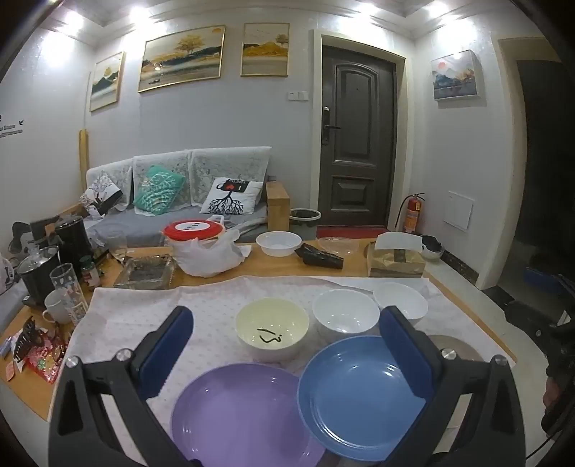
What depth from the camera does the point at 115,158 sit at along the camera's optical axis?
1501 millimetres

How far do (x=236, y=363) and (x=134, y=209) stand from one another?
1836 mm

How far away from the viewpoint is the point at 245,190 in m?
1.548

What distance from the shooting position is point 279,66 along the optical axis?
4.644ft

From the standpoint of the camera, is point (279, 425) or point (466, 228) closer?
point (279, 425)

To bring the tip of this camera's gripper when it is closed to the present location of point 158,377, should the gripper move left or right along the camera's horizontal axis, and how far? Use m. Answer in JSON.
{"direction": "left", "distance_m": 0.052}

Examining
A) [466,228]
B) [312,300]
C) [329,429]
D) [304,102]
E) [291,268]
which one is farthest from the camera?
[304,102]

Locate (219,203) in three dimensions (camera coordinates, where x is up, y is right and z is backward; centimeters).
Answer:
(26.8, -46.5, -144.9)

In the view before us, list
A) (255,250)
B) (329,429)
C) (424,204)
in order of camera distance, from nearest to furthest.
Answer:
1. (329,429)
2. (255,250)
3. (424,204)

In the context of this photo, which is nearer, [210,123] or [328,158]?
[210,123]

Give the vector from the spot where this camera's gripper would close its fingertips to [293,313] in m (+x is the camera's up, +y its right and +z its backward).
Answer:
(-0.086, 0.012, -0.234)

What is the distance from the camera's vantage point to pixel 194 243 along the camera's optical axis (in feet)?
1.650

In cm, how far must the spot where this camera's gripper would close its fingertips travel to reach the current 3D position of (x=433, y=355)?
8.9

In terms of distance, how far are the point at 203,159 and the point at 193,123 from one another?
37.0 centimetres

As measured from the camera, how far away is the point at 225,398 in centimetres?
24.6

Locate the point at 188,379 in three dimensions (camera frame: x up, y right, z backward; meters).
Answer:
(-0.211, -0.153, -0.268)

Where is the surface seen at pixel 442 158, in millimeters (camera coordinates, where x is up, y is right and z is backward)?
(764, 1405, -1513)

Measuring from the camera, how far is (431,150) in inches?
64.15

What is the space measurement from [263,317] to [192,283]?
0.798 ft

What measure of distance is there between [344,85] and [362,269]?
2.018m

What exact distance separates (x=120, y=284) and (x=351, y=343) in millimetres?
507

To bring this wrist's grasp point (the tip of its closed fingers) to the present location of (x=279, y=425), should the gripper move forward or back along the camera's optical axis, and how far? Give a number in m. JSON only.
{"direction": "forward", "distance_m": 0.081}

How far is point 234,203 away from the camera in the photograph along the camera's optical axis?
1.455 m

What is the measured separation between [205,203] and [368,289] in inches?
51.98

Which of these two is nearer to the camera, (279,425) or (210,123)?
(279,425)

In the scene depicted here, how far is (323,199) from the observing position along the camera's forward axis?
2180 mm

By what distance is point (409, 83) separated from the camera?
1553mm
